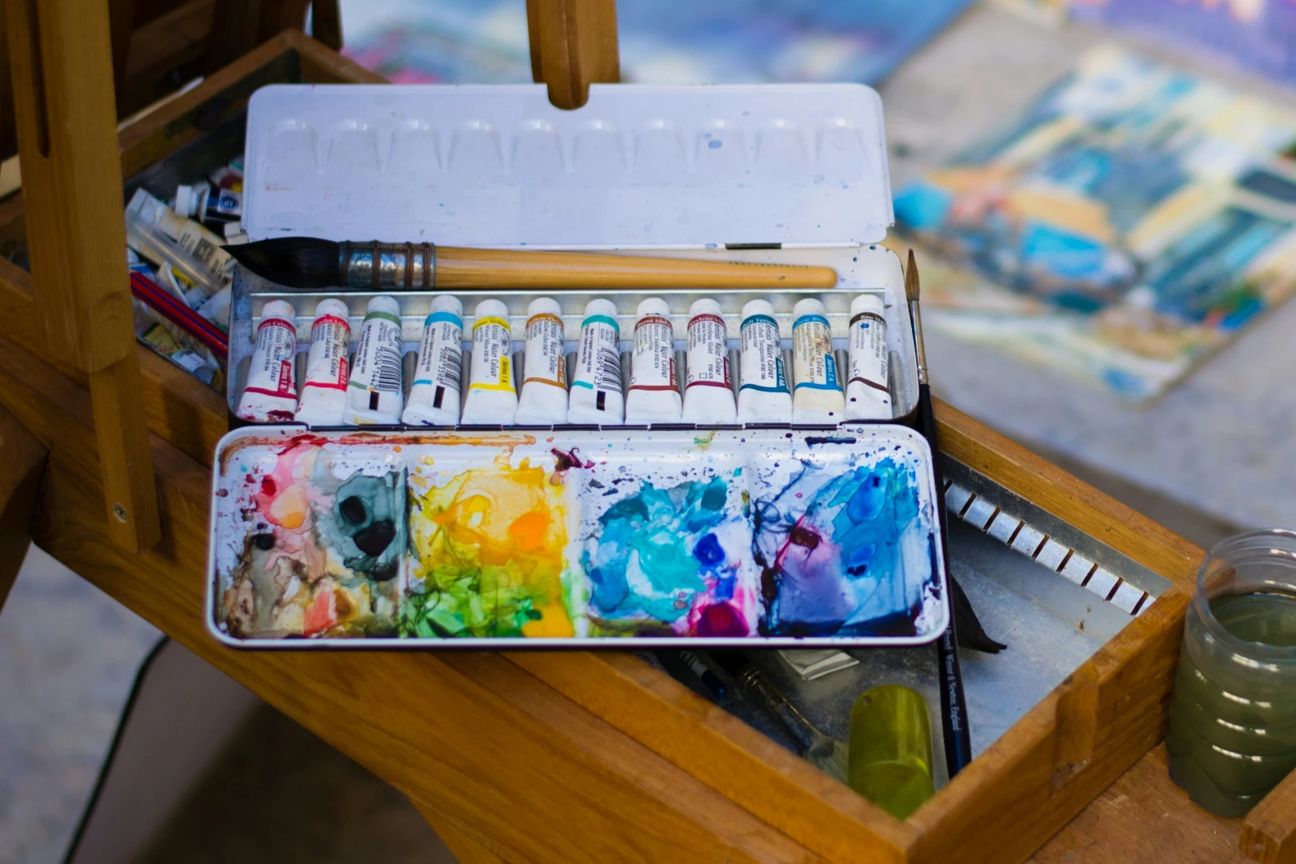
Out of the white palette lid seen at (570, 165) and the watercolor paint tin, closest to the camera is the watercolor paint tin.
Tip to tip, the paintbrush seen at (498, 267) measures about two hundred millimetres.
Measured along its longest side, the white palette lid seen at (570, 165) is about two hundred twenty millimetres.
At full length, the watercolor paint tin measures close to two hundred nineteen millimetres.
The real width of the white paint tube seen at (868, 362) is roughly twelve millimetres.
